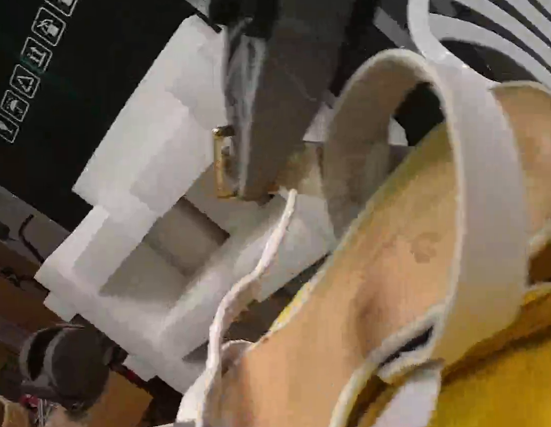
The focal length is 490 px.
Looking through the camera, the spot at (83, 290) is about 105.8 cm away.
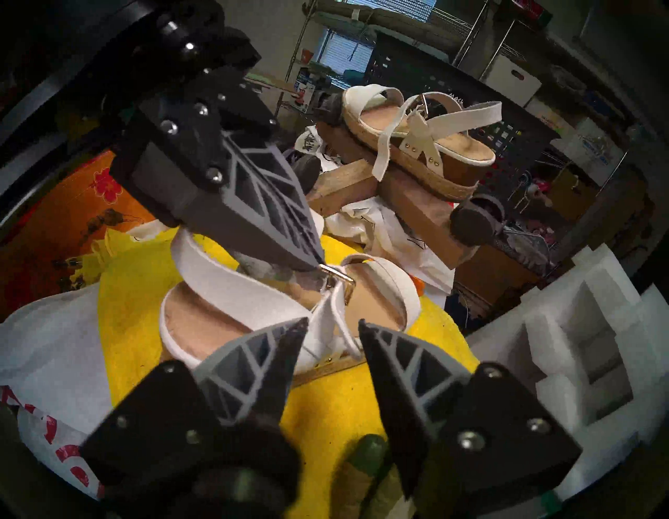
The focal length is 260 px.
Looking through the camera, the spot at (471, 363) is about 28.4 cm away.
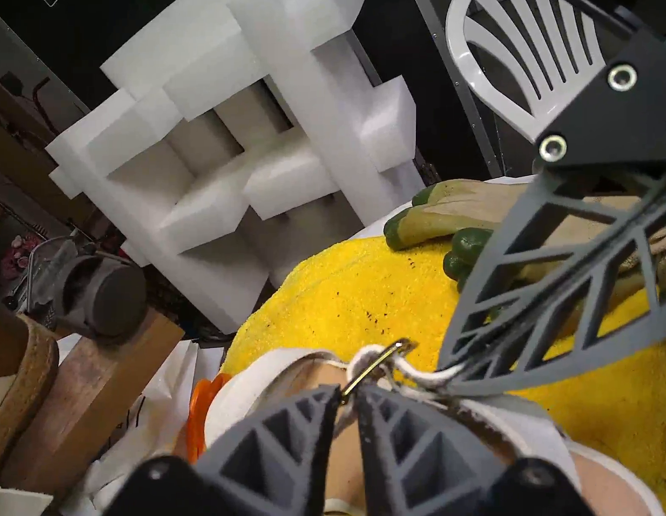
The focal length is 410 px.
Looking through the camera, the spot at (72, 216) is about 210.1 cm away.
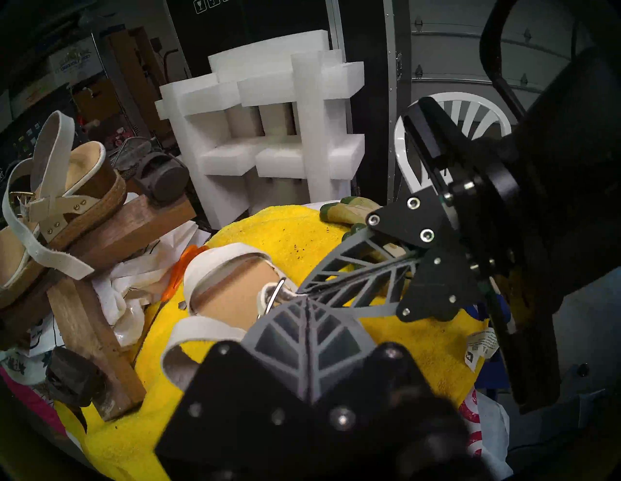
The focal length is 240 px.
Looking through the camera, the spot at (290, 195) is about 118.3 cm away.
